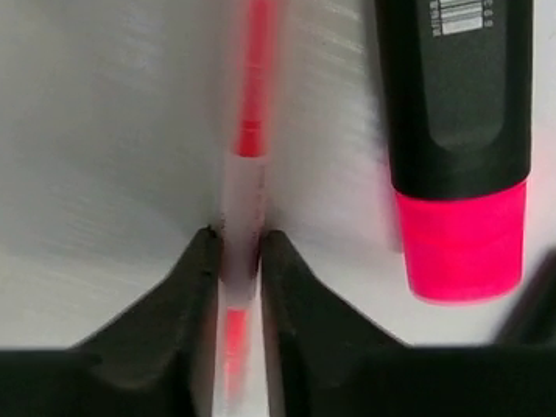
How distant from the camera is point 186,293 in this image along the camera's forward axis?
0.335ft

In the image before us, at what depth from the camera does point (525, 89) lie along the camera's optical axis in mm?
109

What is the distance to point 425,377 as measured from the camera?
35 mm

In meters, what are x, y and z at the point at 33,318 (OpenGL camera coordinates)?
(-0.068, -0.030, -0.169)

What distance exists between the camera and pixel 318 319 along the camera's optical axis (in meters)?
0.091

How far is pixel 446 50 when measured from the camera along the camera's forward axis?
0.102 metres

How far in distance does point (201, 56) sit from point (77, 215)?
0.053 m

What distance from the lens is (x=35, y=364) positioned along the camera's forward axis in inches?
1.34

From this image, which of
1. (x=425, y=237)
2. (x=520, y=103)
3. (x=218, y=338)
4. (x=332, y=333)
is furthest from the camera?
(x=218, y=338)

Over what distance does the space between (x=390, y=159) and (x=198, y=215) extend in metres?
0.047

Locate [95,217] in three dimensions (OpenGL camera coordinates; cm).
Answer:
(-4.3, -0.2, -14.5)

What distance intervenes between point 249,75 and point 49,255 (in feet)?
0.239

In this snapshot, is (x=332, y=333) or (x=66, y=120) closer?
(x=332, y=333)

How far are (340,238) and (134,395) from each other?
0.109 meters

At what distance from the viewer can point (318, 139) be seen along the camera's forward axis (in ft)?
0.427

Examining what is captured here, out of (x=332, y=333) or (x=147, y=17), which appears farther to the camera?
(x=147, y=17)

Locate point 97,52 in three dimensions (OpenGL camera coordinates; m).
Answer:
(-0.035, 0.030, -0.115)

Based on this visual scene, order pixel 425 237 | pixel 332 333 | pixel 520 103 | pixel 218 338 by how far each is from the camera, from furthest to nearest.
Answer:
pixel 218 338 > pixel 425 237 > pixel 520 103 > pixel 332 333

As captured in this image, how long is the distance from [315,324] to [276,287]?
18 mm

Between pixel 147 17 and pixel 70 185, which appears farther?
pixel 70 185

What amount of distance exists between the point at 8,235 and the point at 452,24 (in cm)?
11.3

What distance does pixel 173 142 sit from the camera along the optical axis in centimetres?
13.0

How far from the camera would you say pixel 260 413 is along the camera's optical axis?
0.664 ft
